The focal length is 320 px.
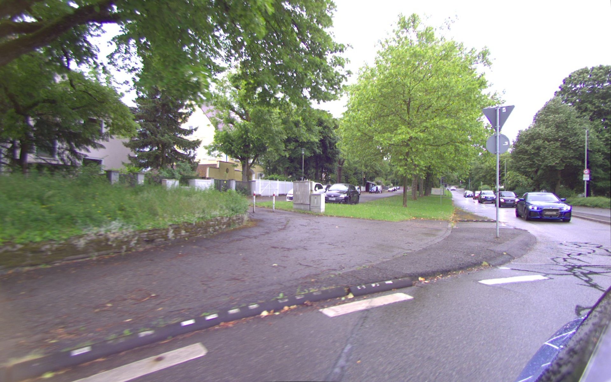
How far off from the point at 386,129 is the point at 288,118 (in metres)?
12.8

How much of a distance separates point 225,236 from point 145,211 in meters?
1.94

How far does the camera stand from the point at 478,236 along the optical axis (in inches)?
362

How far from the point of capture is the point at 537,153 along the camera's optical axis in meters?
43.6

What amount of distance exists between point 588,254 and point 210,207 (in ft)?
30.9

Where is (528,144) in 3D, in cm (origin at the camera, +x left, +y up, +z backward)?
(-3065, 555, -4260)

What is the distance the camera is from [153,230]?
6.58 meters

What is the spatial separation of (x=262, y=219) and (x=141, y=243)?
5724 millimetres

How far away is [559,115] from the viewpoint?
41772 millimetres

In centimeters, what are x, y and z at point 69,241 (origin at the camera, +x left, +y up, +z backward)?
(391, -88, -534)

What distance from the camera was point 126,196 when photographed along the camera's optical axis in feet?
24.4

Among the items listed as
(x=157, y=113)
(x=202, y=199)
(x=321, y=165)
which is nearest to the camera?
(x=202, y=199)

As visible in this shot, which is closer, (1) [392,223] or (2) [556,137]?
(1) [392,223]

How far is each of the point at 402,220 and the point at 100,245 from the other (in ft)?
37.5

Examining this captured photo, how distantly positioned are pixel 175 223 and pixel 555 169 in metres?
58.5

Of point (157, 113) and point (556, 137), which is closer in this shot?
point (157, 113)

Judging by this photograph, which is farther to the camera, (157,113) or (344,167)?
(344,167)

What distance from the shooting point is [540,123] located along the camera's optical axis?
43.2 m

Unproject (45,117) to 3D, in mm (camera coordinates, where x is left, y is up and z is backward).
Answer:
(11578, 3035, -14277)

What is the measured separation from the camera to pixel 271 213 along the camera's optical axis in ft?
45.5

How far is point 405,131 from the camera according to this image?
59.6ft

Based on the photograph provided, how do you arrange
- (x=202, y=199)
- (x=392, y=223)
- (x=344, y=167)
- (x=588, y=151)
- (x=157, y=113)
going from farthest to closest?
(x=344, y=167)
(x=588, y=151)
(x=157, y=113)
(x=392, y=223)
(x=202, y=199)

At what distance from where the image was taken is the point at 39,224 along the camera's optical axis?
17.1ft
